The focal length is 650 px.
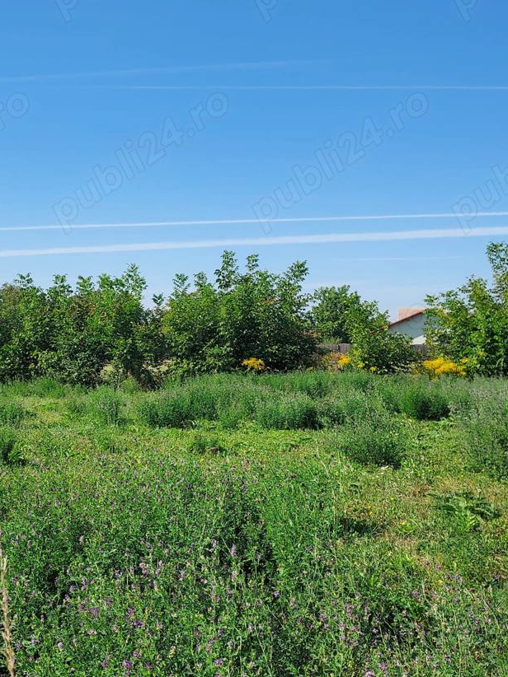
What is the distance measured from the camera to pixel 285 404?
11580 millimetres

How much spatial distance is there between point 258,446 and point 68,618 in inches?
246

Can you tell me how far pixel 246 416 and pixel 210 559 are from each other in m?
7.96

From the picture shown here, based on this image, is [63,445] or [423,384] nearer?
[63,445]

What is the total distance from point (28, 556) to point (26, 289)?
641 inches

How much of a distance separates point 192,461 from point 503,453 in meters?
3.97

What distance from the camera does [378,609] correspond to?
13.2 feet

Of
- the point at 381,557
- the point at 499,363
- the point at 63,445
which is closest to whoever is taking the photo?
the point at 381,557

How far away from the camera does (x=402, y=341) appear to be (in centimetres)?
1873

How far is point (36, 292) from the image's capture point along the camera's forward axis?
19351 mm

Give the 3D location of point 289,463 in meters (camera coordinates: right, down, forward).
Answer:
(0.42, 1.50, 7.62)

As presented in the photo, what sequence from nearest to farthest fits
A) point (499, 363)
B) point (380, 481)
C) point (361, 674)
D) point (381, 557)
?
1. point (361, 674)
2. point (381, 557)
3. point (380, 481)
4. point (499, 363)

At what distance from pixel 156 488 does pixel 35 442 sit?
14.5ft

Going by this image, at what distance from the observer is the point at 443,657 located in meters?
2.91

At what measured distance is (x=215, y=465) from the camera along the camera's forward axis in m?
7.57

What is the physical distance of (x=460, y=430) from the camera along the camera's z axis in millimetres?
10289

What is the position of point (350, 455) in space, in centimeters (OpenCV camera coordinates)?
(132, 162, 883)

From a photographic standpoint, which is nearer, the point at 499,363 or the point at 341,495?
the point at 341,495

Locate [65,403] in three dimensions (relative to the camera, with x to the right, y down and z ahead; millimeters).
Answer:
(-4085, 1434, 13799)

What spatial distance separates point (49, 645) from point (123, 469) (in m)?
3.90

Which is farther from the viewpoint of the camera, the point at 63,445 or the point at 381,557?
the point at 63,445

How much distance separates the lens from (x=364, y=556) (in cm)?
495

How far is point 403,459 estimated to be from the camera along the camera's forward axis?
28.8ft
